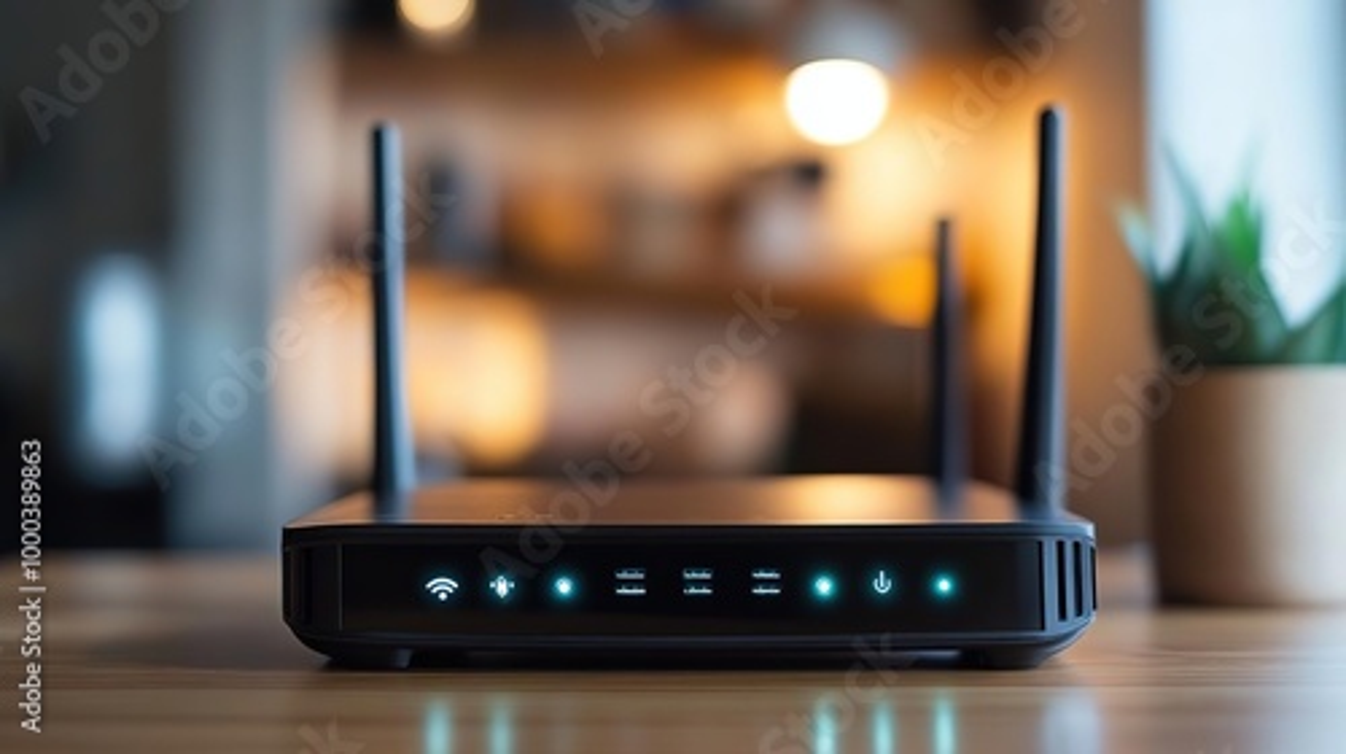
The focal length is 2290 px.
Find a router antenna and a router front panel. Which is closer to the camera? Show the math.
Router antenna: at (1043, 340), depth: about 78.2 cm
Router front panel: at (698, 585), depth: about 64.4 cm
Depths: 64.4 < 78.2
Closer: router front panel
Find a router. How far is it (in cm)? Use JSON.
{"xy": [712, 529], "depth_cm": 64.5}
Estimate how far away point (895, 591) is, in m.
0.643
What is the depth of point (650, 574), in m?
0.646
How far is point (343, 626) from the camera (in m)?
0.650
